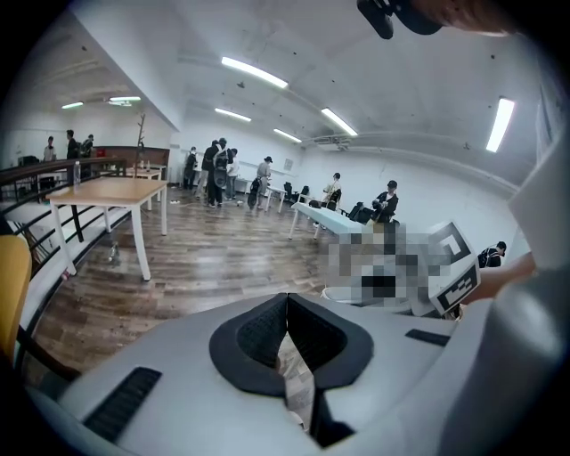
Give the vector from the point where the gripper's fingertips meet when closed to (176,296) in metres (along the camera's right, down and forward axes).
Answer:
(-0.918, 0.520, 0.757)

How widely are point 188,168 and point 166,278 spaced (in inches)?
175.07

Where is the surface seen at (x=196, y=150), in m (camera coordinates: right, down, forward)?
(-3.369, -2.870, 4.110)

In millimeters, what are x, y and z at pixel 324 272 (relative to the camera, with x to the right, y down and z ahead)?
(560, 656, 1879)

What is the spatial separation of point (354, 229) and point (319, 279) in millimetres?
811

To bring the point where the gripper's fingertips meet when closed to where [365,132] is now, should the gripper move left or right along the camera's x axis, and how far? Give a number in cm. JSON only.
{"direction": "right", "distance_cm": 211.1}

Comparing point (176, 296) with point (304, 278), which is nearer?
point (176, 296)

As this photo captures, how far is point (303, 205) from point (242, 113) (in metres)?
4.63

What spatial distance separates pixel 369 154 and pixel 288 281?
449.4 cm

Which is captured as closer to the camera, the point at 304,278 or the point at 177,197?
the point at 304,278

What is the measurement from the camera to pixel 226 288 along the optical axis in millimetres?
1156

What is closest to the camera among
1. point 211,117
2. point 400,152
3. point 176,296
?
point 176,296

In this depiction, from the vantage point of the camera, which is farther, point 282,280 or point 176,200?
point 176,200

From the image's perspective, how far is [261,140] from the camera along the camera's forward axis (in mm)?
5078

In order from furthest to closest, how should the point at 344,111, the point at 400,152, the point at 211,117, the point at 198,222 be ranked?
1. the point at 211,117
2. the point at 344,111
3. the point at 400,152
4. the point at 198,222

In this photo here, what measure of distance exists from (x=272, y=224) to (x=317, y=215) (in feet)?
4.68

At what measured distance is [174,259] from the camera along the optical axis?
47.93 inches

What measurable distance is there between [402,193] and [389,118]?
203.7cm

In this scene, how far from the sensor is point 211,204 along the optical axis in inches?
121.87

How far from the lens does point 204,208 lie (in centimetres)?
288.0

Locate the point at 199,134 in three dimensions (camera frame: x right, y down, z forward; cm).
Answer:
(-319.5, -346.2, 389.9)

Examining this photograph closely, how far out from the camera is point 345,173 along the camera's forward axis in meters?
4.36

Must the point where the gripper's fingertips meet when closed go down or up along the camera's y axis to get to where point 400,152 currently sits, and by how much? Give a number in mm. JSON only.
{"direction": "up", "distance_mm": 1923}

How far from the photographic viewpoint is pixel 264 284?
1.35 metres

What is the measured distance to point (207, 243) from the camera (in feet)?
5.61

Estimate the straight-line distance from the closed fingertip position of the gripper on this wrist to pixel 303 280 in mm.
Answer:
1600

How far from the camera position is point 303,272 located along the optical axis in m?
1.74
